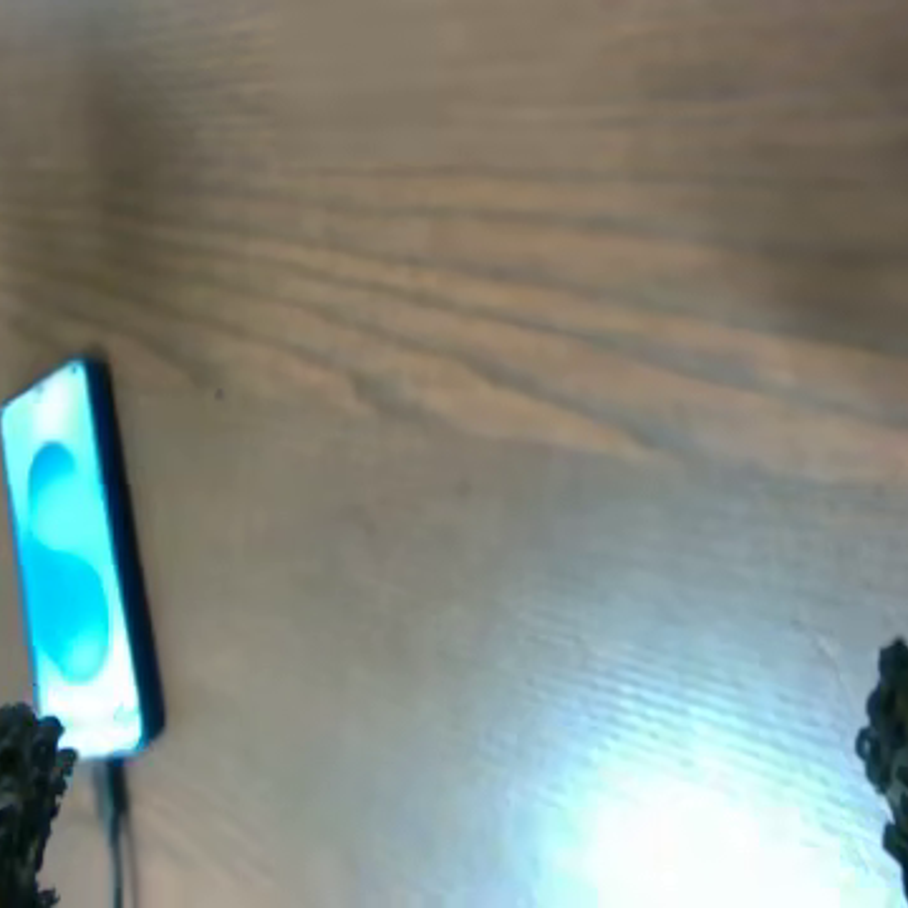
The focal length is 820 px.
State the lateral offset of the phone with respect to the gripper tips.
A: left 0.139 m
B: right 0.139 m
A

What distance is the phone from the camera at?
A: 0.210 m
B: 0.330 m
B

